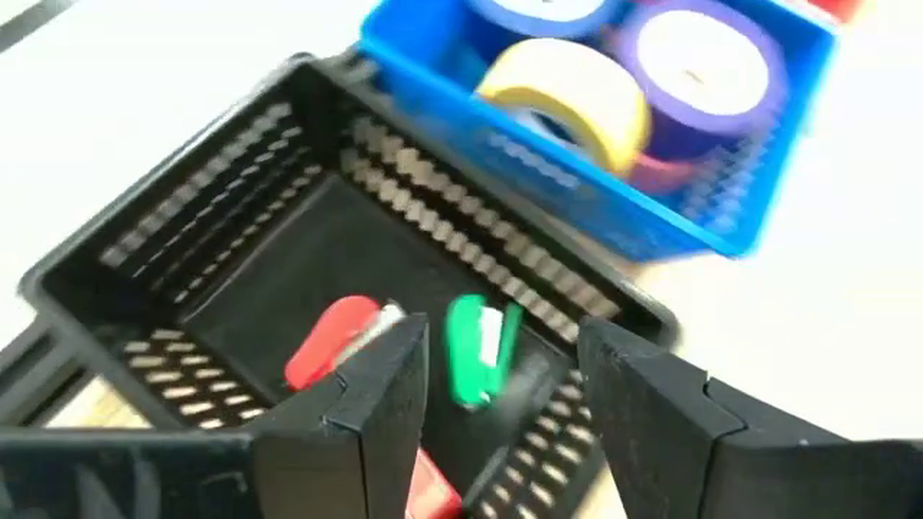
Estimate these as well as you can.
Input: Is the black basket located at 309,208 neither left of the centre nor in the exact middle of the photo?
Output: no
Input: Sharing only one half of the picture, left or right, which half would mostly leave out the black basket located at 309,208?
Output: right
